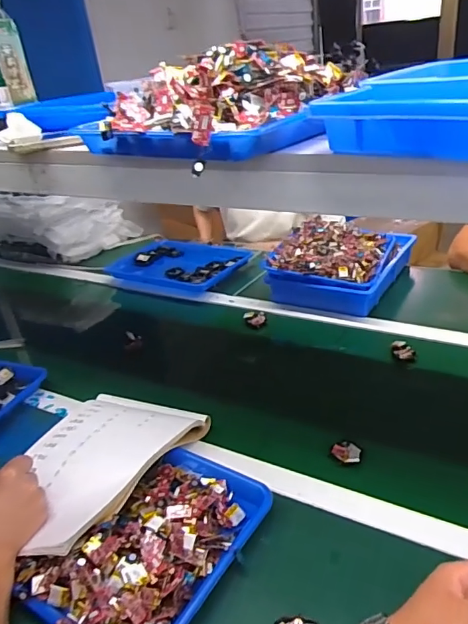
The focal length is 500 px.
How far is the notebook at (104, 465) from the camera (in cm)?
69.0
